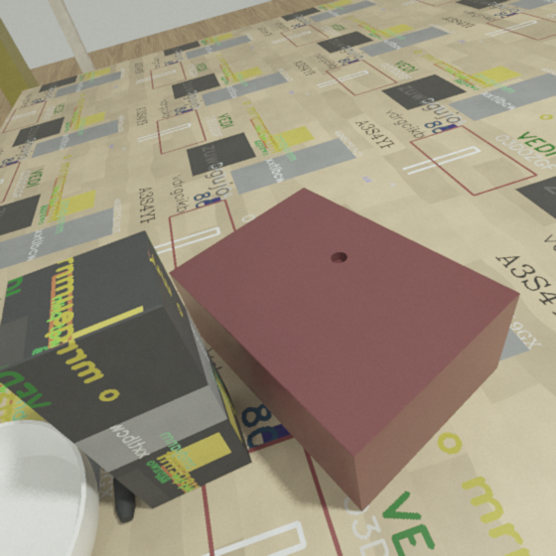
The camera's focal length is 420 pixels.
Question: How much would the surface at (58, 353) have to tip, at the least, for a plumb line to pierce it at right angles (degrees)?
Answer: 89

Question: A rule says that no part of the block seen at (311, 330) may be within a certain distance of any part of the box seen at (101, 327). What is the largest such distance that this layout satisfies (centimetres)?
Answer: 1.2

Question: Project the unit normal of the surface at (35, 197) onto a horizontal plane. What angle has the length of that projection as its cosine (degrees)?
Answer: 90

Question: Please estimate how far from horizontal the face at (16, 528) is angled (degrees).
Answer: 0

